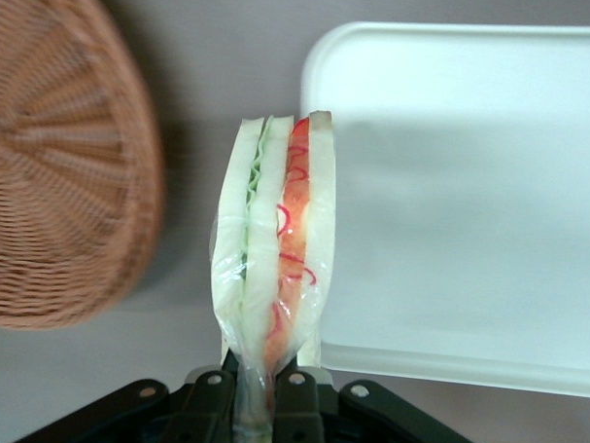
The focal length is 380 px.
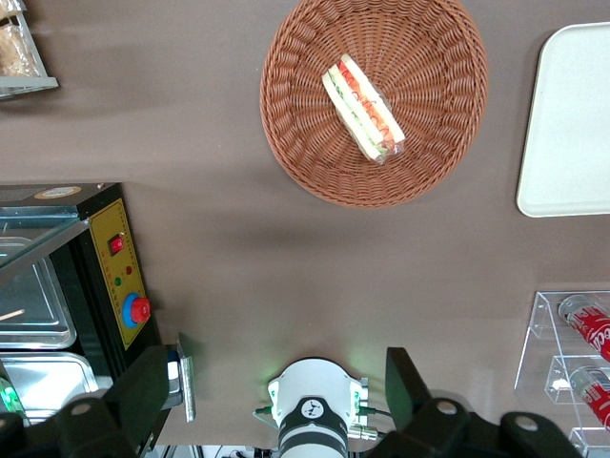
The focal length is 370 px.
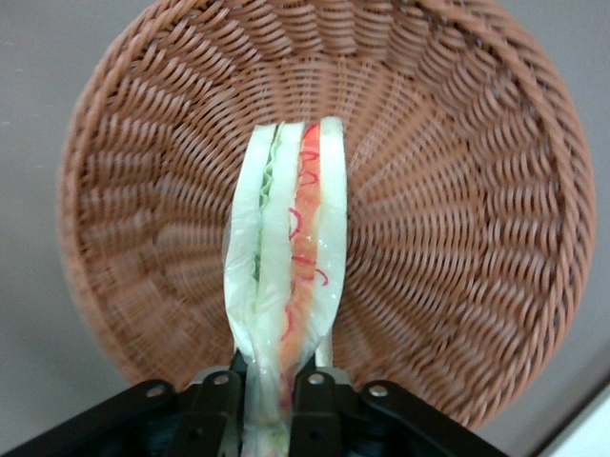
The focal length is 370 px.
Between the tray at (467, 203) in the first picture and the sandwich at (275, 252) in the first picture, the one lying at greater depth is the tray.
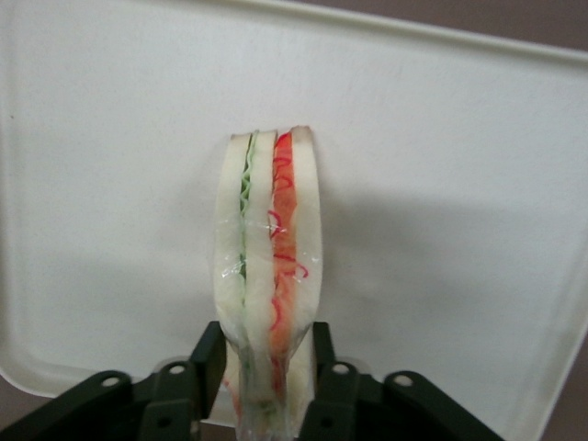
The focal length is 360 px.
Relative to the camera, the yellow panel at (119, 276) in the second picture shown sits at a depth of 57.8 cm.
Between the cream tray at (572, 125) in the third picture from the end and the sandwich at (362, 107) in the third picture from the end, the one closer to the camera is the sandwich.
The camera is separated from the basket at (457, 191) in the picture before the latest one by 22.6 cm.
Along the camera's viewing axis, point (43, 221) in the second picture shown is 49.0 cm out.
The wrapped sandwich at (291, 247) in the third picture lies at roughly 15.3 cm from the camera.
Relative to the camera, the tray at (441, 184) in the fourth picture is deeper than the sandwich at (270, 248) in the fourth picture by 5.6 cm.
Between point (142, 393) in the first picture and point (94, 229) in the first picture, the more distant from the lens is point (94, 229) in the first picture.
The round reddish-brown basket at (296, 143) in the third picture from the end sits 53.8 cm from the camera.
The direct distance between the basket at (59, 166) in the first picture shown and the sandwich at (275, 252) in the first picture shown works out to 22.6 cm.
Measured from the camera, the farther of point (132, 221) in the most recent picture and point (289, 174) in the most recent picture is point (132, 221) in the most recent picture.
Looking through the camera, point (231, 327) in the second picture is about 70.4 cm away.
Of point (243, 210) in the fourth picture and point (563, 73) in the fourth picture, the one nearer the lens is point (243, 210) in the fourth picture.
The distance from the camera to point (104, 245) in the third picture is 23.0 cm.
